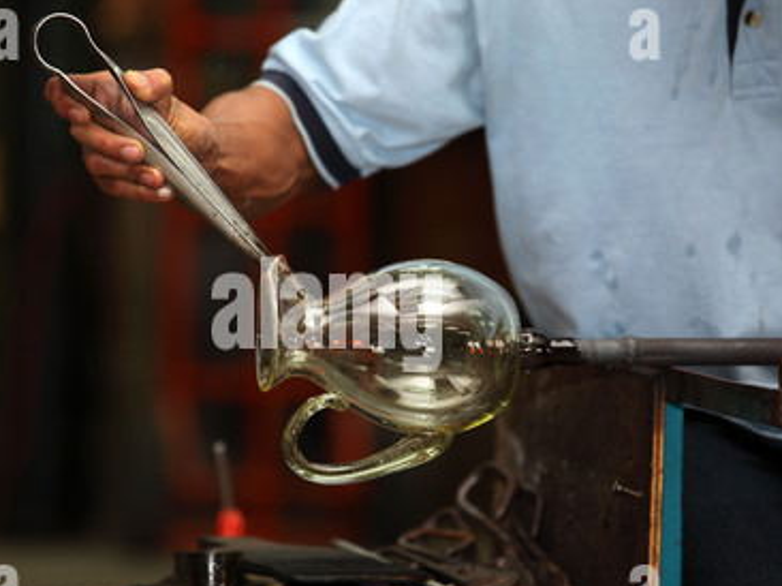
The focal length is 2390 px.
The segment joining the molten glass vase @ (389,356) and the metal tongs @ (159,146) has a length of 0.2 metres.
The maximum extent of the glass vase handle is roughly 0.1 metres.
The range from the camera to the metal tongs is 1.6 metres.
